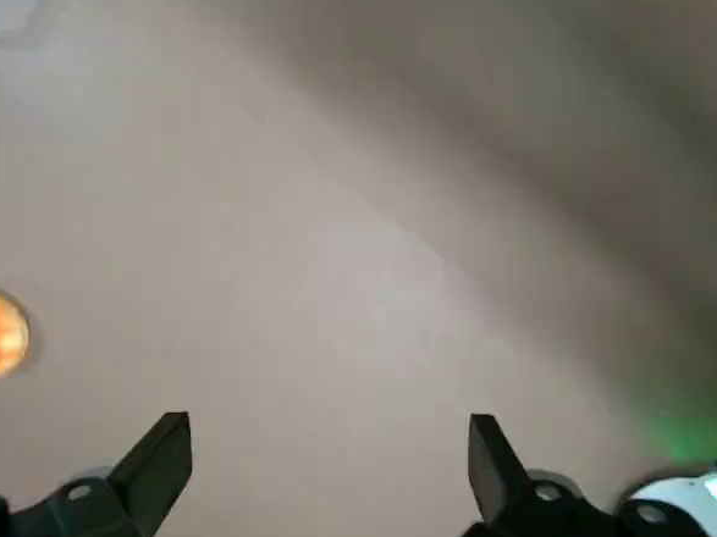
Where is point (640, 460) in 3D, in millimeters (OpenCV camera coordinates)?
(358, 245, 596)

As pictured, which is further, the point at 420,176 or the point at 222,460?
the point at 222,460

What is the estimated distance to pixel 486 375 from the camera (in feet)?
1.836

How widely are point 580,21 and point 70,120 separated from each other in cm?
51.4

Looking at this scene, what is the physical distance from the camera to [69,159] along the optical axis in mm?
482

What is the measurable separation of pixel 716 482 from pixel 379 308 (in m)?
0.482

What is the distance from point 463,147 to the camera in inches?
19.18

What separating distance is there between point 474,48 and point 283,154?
216 mm

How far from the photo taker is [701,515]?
562 mm

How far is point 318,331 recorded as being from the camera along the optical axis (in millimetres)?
540

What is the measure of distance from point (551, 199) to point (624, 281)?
132 mm

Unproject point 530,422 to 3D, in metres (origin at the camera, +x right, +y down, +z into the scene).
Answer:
(0.211, 0.190, 0.579)

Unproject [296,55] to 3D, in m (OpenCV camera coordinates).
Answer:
(-0.061, -0.208, 0.460)

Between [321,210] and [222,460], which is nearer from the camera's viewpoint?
[321,210]

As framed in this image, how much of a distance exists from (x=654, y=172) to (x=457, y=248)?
221 mm

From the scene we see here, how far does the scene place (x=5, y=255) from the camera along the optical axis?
0.509 metres

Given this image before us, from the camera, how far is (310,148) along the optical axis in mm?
485

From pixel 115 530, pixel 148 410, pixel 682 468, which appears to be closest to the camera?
pixel 115 530

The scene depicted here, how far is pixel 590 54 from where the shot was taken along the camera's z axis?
46.5 centimetres

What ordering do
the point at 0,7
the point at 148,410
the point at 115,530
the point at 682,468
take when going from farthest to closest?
the point at 682,468 → the point at 148,410 → the point at 0,7 → the point at 115,530

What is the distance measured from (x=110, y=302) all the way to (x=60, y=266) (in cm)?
6.4

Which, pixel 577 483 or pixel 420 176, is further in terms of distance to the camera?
pixel 577 483

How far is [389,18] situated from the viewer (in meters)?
0.453
